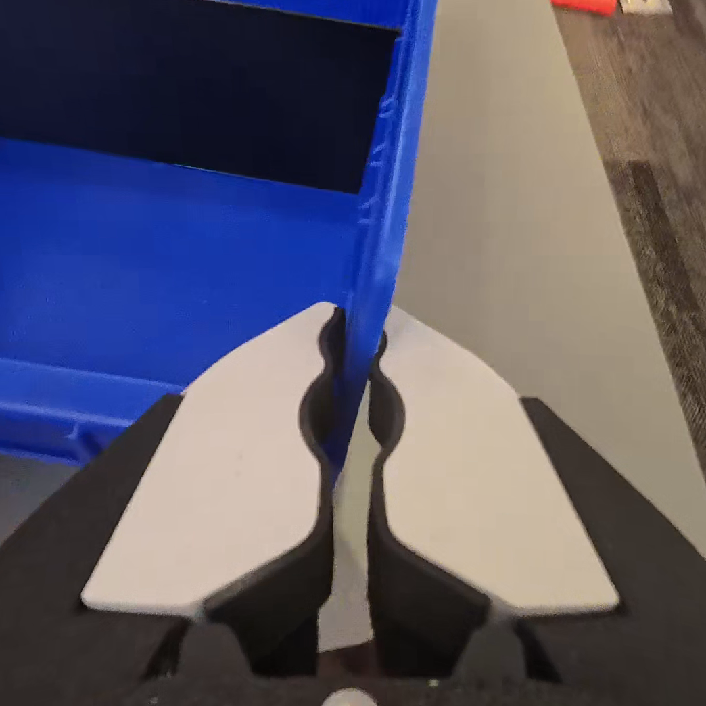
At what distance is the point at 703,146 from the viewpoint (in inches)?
52.46

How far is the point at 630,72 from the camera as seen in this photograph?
145.2 centimetres

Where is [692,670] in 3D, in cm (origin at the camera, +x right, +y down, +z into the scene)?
(3.6, 3.3, 5.7)

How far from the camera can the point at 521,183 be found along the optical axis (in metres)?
0.31

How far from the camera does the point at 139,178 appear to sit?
0.787 ft

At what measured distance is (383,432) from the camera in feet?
0.34

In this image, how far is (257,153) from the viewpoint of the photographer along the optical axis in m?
0.23

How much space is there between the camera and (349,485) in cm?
22.0

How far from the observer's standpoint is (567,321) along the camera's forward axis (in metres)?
0.27

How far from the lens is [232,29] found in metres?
0.19

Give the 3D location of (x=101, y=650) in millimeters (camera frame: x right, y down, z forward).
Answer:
(-27, 32, 59)
